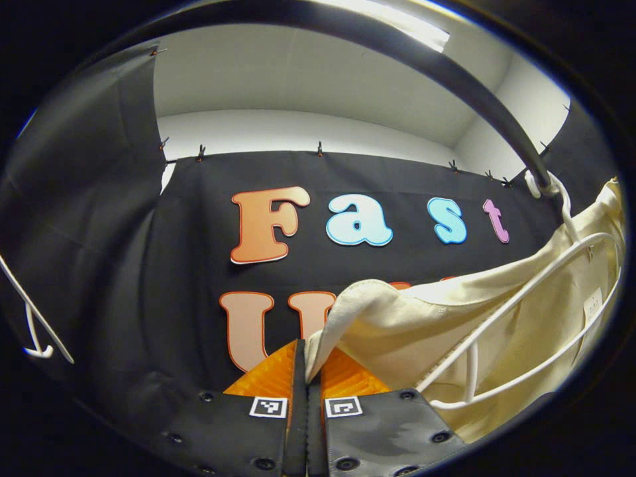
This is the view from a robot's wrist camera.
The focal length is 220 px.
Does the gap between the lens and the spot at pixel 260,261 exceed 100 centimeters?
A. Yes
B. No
B
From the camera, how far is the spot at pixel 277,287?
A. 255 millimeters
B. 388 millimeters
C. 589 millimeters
C
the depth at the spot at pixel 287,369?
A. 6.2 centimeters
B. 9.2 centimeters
B
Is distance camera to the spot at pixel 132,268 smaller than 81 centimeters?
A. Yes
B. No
A
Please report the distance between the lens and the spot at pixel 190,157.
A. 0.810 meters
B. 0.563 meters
A
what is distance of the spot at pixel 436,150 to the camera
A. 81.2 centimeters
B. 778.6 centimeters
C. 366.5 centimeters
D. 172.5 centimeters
D
